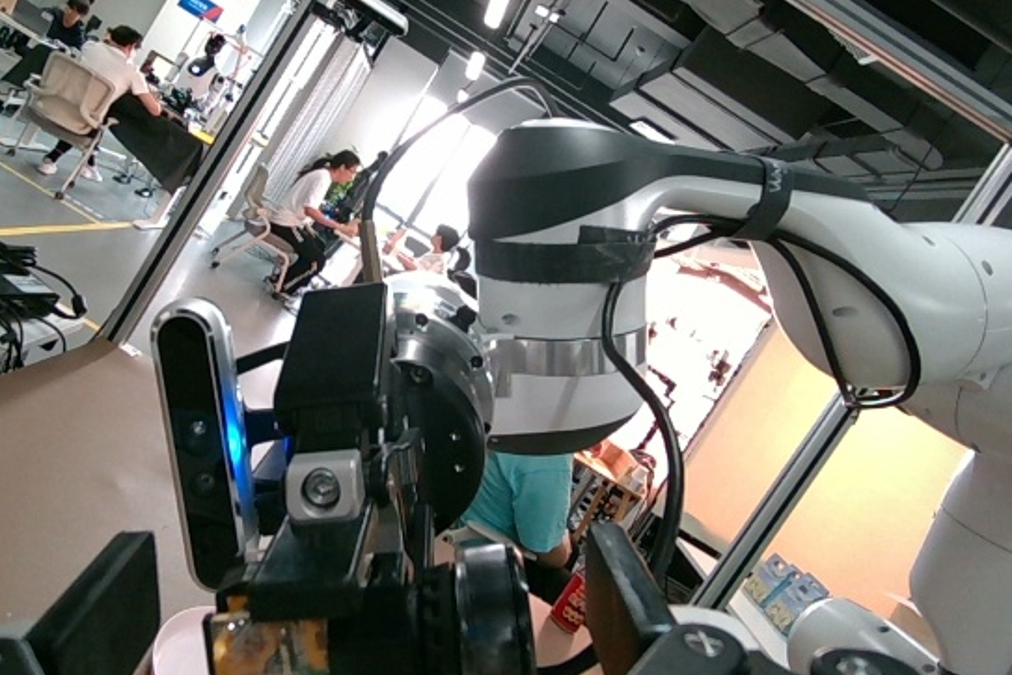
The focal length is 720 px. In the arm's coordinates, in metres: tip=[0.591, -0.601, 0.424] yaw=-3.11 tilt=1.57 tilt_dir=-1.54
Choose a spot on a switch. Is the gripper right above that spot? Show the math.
Switch: at (276, 662)
Where the gripper would land: (363, 559)
Offset right in the image ≈ -0.005 m
Offset up in the image ≈ -0.008 m
Image right, in the arm's axes = (cos(yaw), sin(yaw)) = (cos(-3.11), sin(-3.11)) = (-1.000, -0.032)
Image up, in the arm's axes = (-sin(yaw), cos(yaw)) = (0.032, -1.000)
Move = offset right × image right + offset up × image up = -0.005 × (-1.000, -0.032) + (-0.008) × (0.032, -1.000) = (0.005, 0.008) m
New position = tip + move = (0.591, -0.601) + (0.005, 0.008) = (0.596, -0.593) m
Length of the move = √(0.005² + 0.008²) = 0.009 m
Lined up (within 0.02 m)? 0.009 < 0.02, so yes
